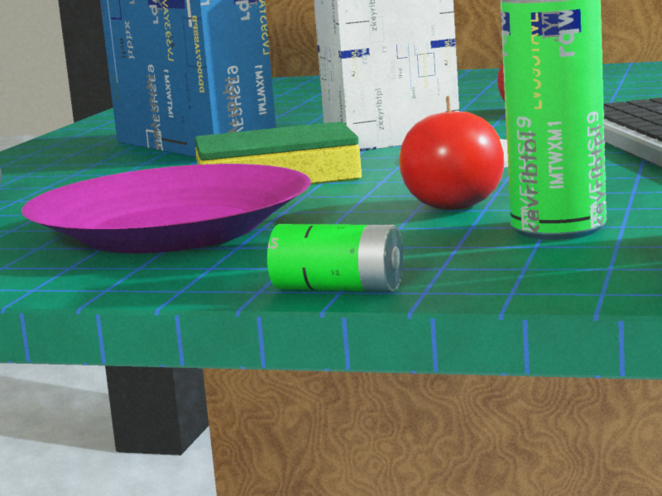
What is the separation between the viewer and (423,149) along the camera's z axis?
2.605ft

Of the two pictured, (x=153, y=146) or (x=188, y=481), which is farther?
(x=188, y=481)

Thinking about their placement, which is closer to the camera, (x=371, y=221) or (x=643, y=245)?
(x=643, y=245)

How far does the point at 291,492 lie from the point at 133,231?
967 millimetres

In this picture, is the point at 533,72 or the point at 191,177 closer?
the point at 533,72

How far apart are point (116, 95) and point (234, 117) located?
0.504 ft

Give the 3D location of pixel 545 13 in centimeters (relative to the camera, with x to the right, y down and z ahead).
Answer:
(11.2, -12.2, 69.8)

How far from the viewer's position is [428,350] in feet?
2.052

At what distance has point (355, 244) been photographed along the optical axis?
0.649 metres

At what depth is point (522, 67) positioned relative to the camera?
712mm

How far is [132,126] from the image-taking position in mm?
1135

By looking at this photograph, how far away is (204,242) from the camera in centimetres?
77.4

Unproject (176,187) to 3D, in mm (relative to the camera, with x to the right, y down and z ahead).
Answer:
(-102, -40, 888)

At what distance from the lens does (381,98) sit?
1029mm

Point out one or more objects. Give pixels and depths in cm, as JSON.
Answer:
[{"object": "battery", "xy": [335, 257], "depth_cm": 65.1}]

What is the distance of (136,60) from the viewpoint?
3.629ft

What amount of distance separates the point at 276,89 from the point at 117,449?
1094 mm

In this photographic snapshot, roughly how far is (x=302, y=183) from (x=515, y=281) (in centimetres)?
20.3
